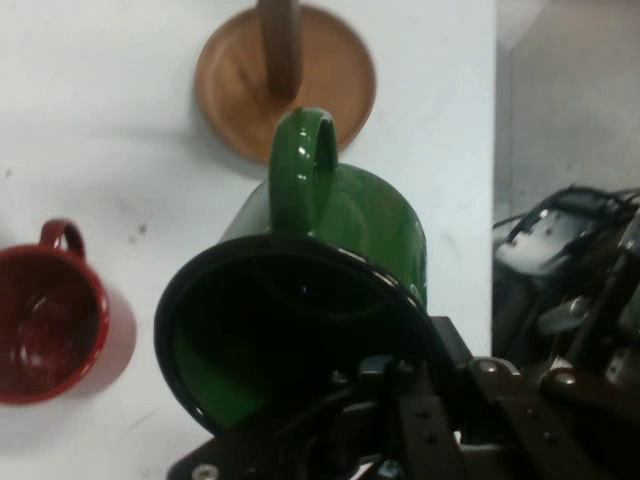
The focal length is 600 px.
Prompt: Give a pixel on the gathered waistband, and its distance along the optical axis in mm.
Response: I can't find the gathered waistband in this picture.

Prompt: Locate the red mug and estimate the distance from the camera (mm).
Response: 45,326, 458mm

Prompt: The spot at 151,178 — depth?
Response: 502mm.

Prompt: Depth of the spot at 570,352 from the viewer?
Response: 745mm.

